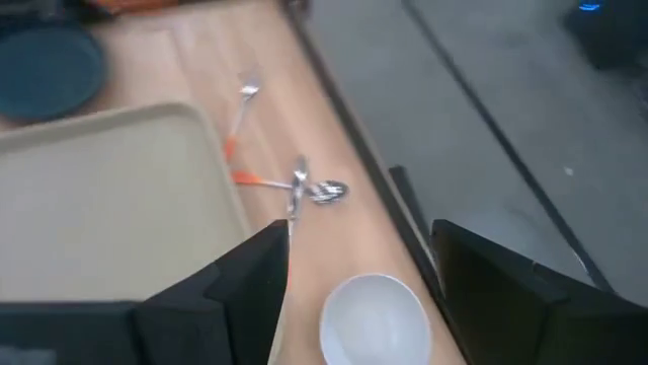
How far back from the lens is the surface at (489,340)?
70 mm
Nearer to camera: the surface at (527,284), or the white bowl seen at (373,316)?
the surface at (527,284)
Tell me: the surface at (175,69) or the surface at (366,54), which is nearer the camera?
the surface at (175,69)
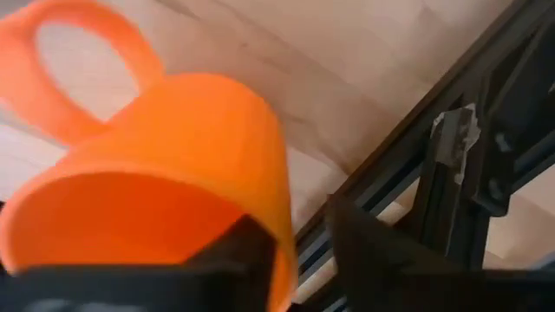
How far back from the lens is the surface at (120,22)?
136 mm
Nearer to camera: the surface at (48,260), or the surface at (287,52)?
the surface at (48,260)
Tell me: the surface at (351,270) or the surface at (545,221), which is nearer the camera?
the surface at (351,270)
